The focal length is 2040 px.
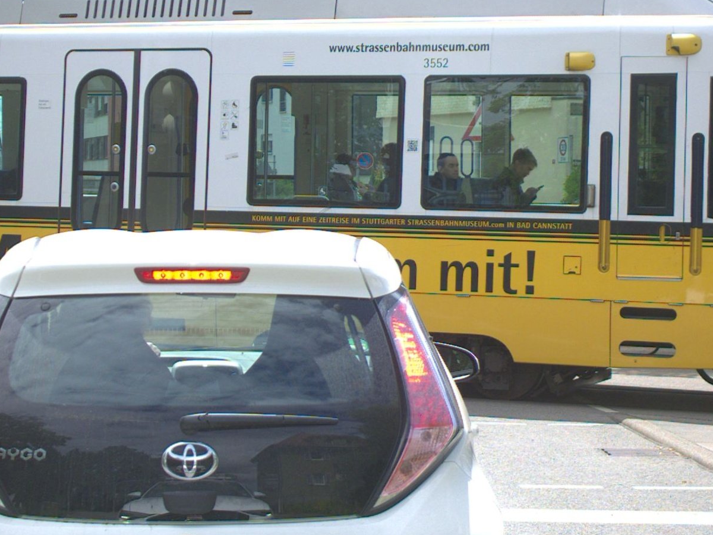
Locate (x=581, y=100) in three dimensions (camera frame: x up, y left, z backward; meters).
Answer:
(1.42, -1.93, -17.55)

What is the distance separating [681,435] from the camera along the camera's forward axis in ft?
49.4

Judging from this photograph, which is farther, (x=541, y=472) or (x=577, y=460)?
(x=577, y=460)

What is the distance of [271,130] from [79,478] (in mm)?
16199

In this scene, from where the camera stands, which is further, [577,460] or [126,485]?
[577,460]

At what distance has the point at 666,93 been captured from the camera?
17362 mm

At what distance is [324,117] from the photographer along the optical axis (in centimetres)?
2102

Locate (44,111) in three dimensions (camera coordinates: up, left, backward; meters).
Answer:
(1.49, 2.99, -19.46)

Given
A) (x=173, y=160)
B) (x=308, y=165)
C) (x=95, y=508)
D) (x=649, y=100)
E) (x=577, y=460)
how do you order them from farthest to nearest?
(x=308, y=165), (x=173, y=160), (x=649, y=100), (x=577, y=460), (x=95, y=508)

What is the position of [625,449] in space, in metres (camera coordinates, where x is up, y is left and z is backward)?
(-1.28, -1.90, -14.48)

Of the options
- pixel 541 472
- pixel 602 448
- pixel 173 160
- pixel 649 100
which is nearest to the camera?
pixel 541 472

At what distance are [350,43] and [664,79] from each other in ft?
9.45

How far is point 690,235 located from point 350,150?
312 cm

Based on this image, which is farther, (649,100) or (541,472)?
(649,100)

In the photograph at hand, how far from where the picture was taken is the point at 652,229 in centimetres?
1740

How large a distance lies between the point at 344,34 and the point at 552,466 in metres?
6.27

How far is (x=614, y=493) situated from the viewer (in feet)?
38.7

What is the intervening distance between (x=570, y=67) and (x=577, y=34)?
0.29 meters

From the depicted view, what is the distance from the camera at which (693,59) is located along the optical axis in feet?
56.7

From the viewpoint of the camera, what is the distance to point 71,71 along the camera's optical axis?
19.4 meters

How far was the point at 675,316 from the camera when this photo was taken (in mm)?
17347

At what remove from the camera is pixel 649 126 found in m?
17.4

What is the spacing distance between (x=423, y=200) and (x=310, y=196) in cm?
269
